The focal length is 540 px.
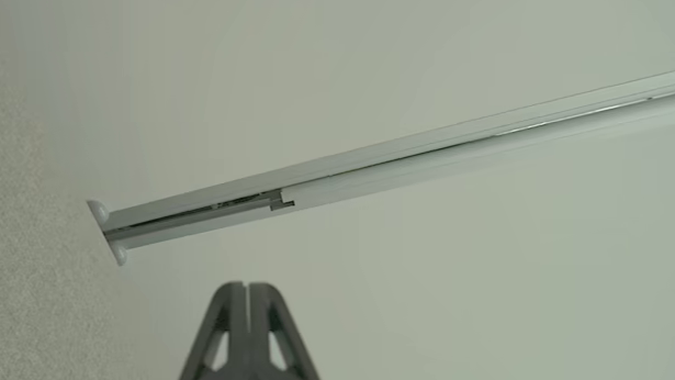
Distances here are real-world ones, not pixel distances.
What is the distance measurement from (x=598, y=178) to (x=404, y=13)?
375 mm

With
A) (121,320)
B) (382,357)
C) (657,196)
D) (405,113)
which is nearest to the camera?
(121,320)

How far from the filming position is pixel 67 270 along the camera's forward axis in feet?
1.071

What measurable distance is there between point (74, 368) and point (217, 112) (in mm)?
475

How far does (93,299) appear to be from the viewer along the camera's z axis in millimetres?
356

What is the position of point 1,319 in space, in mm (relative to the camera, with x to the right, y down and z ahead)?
(-164, 62, 238)

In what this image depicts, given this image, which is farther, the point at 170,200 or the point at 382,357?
the point at 382,357

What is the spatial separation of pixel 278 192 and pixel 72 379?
0.515 meters

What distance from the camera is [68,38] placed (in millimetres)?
650

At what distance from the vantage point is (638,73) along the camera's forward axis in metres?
0.778

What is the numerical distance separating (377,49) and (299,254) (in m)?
0.312

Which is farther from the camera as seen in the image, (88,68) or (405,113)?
(405,113)

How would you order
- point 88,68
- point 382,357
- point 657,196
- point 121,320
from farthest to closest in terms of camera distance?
point 382,357, point 657,196, point 88,68, point 121,320

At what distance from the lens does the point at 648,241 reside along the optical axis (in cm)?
89.1

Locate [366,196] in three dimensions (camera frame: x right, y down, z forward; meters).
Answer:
(0.039, 0.010, 0.799)

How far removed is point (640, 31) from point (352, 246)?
457mm

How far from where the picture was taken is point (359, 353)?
92.8 centimetres

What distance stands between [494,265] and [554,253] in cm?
9.2

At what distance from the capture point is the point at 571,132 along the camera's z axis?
0.793 meters

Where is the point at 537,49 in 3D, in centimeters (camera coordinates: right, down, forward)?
(24.7, -17.3, 74.7)

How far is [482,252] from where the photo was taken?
2.839 ft

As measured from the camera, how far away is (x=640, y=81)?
778 millimetres
